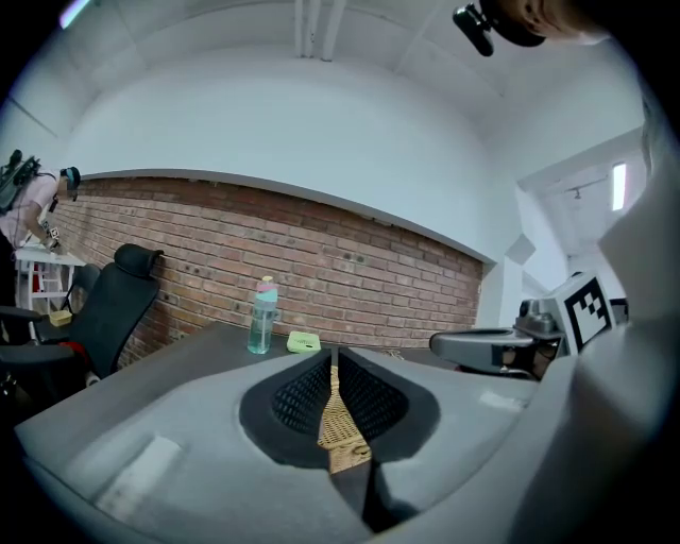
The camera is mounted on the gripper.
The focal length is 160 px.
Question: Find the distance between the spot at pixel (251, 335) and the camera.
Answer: Around 50.0cm

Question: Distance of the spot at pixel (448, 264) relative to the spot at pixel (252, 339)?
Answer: Around 119.5cm

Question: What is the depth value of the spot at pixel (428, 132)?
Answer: Around 85.1cm

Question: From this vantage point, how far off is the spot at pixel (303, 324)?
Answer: Around 75.0cm

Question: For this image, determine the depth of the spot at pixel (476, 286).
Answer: Around 103.7cm

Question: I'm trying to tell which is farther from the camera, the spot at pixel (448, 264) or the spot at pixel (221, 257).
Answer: The spot at pixel (448, 264)

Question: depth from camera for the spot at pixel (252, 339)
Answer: Around 49.7cm

